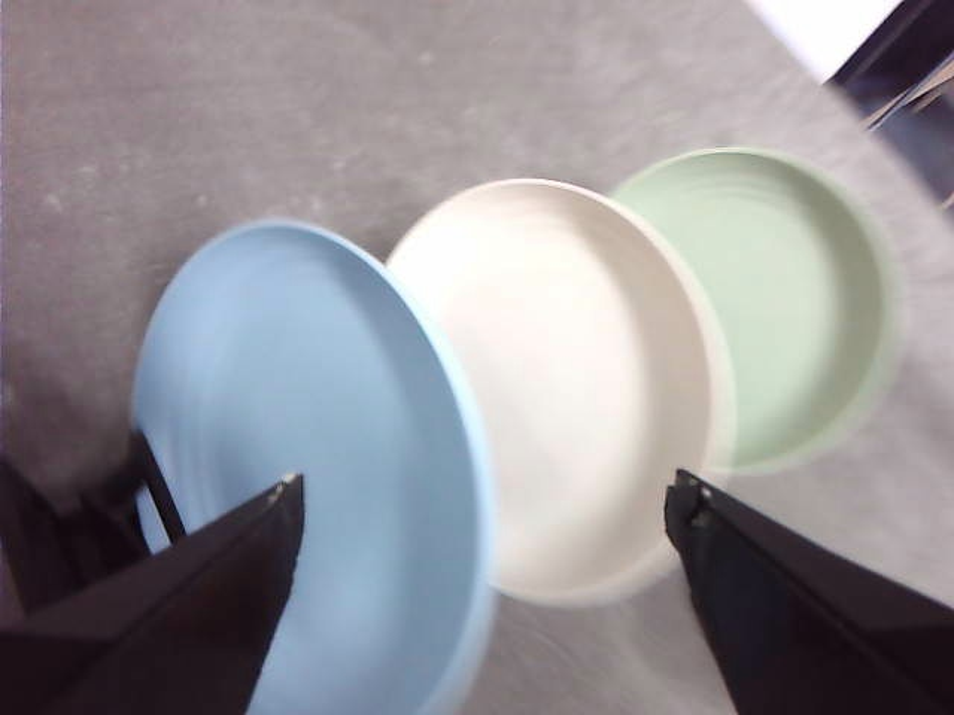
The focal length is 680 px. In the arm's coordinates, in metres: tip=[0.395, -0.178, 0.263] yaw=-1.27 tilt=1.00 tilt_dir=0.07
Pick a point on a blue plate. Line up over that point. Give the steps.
Blue plate: at (306, 464)
Spot straight below the gripper: (346, 656)
Error right in the image ~ -0.026 m
Error up in the image ~ 0.070 m
Image right, in the arm's axes = (cos(yaw), sin(yaw)) = (cos(-1.27), sin(-1.27)) = (0.296, -0.955)
Image up, in the arm's axes = (-sin(yaw), cos(yaw)) = (0.955, 0.296)
Move = error right * image right + error up * image up = -0.026 * (0.296, -0.955) + 0.070 * (0.955, 0.296) = (0.059, 0.046) m
Target = tip + move = (0.395, -0.178) + (0.059, 0.046) = (0.454, -0.132) m
Distance to move = sqrt(0.059**2 + 0.046**2) = 0.075 m
Lined up to begin with (within 0.02 m)? 0.075 >= 0.02, so no
